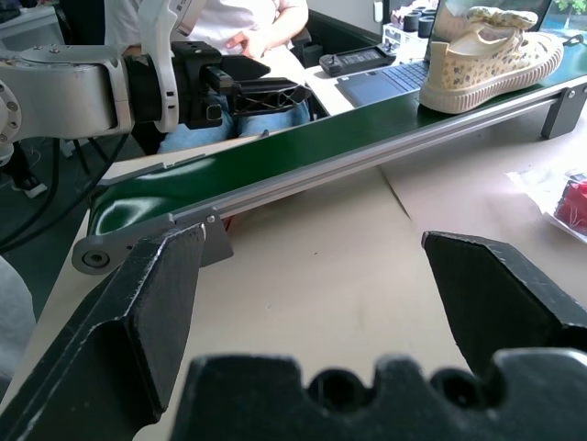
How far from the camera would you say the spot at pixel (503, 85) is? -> ~0.378 m.
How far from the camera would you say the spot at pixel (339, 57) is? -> ~0.857 m.
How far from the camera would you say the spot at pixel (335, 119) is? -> ~0.412 m.
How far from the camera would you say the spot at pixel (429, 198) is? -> ~0.370 m.
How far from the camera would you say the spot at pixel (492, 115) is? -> ~0.386 m.
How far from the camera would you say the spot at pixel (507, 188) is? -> ~0.361 m.
